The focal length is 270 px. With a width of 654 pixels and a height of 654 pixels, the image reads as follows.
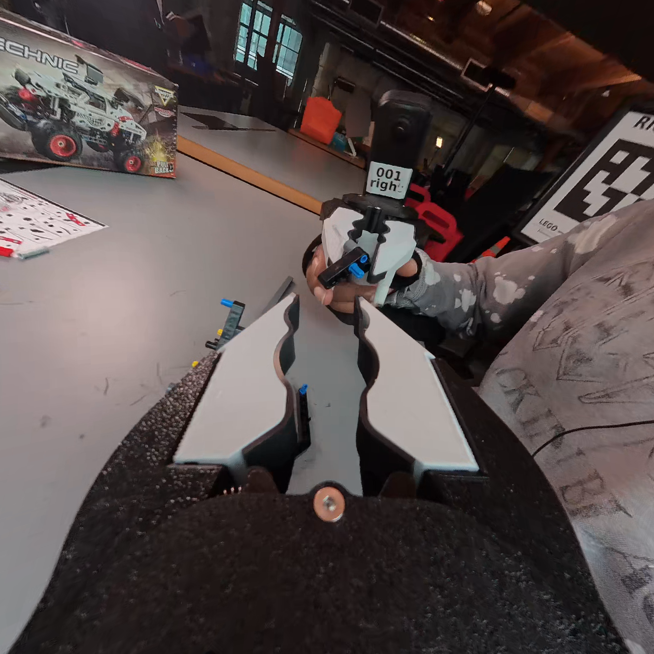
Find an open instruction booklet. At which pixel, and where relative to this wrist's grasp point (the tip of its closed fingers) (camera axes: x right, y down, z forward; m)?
[31, 222], offset (-0.310, -0.096, 0.136)

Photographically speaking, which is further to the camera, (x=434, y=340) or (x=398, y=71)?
(x=398, y=71)

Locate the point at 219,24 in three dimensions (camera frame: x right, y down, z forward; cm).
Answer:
(-135.0, -379.6, 344.6)

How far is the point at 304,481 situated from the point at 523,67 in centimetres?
681.9

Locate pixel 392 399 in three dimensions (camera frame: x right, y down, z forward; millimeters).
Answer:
(19, 21, 79)

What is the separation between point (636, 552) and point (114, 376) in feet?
1.116

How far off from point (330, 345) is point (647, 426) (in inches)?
9.96

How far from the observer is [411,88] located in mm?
4730

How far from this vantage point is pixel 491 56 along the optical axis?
4.516 metres

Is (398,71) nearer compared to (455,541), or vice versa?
(455,541)

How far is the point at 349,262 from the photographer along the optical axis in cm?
15.1

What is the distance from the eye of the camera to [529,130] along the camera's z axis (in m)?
4.700

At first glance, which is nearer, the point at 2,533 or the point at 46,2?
the point at 2,533

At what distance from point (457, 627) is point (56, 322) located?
0.295 meters

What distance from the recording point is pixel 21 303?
0.709 ft

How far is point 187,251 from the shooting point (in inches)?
14.08

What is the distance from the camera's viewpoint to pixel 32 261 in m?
0.252

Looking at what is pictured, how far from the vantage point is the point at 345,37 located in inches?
169.17
